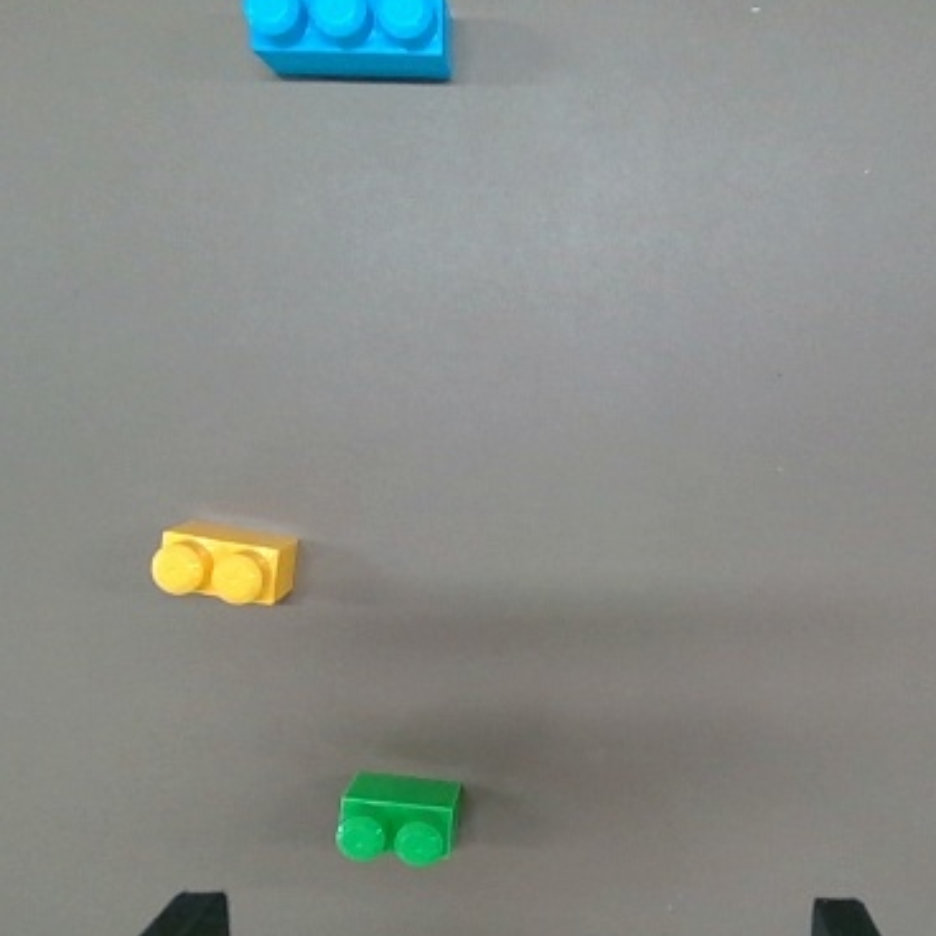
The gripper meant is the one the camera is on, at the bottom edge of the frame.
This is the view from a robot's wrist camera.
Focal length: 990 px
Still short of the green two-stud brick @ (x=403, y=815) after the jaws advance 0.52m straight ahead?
no

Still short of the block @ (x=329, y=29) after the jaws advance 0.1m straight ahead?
yes

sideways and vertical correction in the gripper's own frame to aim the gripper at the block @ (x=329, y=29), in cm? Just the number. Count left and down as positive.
11.3, -28.2

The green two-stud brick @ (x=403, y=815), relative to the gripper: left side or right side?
left

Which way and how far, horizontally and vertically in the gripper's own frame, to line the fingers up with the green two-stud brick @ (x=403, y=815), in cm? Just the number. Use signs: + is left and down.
9.2, 11.8

